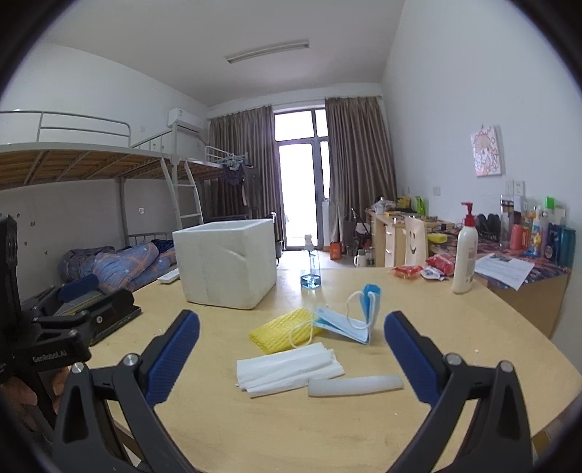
The 3D distance between the point at column 325, row 318 and the point at column 126, row 213 comes to 2874 mm.
The 3D distance between the point at column 422, row 358 and the point at column 245, row 414 comes to 198 mm.
The 3D distance between the point at column 375, row 359 and the point at column 416, row 238 comes to 875 mm.
Checking the point at column 342, row 130 against the point at column 416, row 238, the farther from the camera turns out to be the point at column 342, row 130.
Behind the point at column 375, row 359, at a greater camera distance, sits the point at column 126, row 213, by 1949 mm.
